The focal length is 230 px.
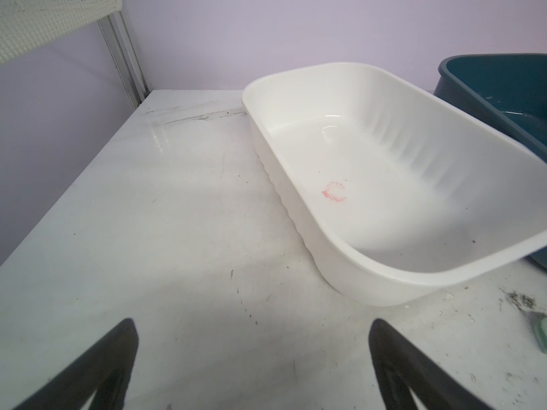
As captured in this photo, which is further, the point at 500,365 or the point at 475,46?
the point at 475,46

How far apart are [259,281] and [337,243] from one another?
0.078m

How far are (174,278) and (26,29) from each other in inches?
7.07

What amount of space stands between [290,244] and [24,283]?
218 mm

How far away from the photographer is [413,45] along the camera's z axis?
0.346m

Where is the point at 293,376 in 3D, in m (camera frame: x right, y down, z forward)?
(0.011, 0.096, 0.140)

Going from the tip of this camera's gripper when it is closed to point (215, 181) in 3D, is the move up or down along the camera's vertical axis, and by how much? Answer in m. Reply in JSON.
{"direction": "up", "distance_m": 0.073}

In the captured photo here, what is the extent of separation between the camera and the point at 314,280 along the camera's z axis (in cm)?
17.7

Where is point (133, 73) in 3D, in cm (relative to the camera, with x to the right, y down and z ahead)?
(-23.5, -20.6, 36.4)

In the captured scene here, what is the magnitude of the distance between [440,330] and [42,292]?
0.286 metres

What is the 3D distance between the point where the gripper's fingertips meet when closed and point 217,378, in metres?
0.070

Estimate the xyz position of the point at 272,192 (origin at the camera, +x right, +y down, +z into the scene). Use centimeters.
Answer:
(-0.2, -1.1, 23.1)

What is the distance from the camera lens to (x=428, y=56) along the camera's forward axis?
355mm

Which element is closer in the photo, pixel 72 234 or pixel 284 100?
pixel 72 234

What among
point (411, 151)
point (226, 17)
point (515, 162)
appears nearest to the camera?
point (515, 162)

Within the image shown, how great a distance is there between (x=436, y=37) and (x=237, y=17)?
0.283 m

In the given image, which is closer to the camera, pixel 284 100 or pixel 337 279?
pixel 337 279

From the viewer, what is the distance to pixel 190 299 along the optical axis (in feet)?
0.543

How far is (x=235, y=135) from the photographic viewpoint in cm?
29.6

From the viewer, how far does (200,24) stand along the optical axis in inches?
13.30

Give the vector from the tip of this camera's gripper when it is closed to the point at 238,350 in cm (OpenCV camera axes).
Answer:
(-1.5, 3.8, 5.1)

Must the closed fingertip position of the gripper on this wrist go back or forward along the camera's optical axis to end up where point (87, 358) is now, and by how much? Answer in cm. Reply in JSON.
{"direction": "back", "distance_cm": 2.8}

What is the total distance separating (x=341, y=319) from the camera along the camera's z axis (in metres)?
0.160

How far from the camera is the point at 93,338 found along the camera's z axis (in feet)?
0.485

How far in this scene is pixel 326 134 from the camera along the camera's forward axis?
29.4cm

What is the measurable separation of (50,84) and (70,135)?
55mm

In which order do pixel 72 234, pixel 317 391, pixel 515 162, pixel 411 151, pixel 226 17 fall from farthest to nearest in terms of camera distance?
pixel 226 17 > pixel 411 151 > pixel 72 234 > pixel 515 162 > pixel 317 391
